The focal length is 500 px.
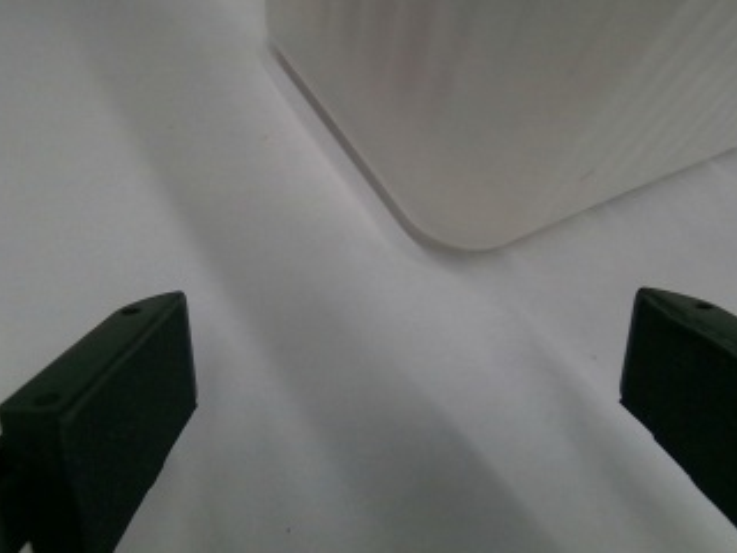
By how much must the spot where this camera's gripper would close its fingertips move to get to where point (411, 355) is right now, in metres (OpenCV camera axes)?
(0.003, 0.015, 0.024)

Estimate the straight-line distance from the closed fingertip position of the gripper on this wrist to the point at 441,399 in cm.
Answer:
3.4

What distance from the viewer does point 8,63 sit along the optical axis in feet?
0.52

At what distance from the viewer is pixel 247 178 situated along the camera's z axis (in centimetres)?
15.6

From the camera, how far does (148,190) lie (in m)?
0.14

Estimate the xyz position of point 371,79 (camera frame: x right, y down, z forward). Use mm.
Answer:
(1, -56, 142)

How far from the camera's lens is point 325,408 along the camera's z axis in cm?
12.3

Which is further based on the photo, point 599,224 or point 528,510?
point 599,224

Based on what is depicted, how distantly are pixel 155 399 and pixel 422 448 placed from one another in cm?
6.9

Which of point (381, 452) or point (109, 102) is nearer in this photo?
point (381, 452)

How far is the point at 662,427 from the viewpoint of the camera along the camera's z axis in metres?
0.08

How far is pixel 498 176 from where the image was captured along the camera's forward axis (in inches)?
4.97

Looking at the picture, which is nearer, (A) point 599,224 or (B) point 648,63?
(B) point 648,63

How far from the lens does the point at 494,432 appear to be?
13.1 cm

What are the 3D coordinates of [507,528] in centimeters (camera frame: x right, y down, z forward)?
(3.3, 6.0, 11.8)

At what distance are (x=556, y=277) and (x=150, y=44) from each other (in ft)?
0.54

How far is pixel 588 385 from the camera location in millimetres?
146

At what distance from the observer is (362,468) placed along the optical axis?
0.12m

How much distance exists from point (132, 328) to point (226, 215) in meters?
0.08

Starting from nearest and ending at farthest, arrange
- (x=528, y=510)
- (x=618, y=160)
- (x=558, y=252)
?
1. (x=528, y=510)
2. (x=618, y=160)
3. (x=558, y=252)

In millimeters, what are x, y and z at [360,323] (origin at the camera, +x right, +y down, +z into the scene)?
(-2, 13, 138)

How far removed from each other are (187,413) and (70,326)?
0.162 ft

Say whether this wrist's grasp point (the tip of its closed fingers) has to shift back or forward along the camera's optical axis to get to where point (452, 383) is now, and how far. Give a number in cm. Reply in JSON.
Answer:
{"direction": "forward", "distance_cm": 2.3}

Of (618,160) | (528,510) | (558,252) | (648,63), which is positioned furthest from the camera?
(558,252)

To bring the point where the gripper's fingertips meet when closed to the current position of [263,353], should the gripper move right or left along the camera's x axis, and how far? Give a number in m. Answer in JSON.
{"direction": "left", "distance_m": 0.035}

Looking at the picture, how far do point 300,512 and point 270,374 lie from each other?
3.3 cm

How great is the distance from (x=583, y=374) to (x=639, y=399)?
0.06 m
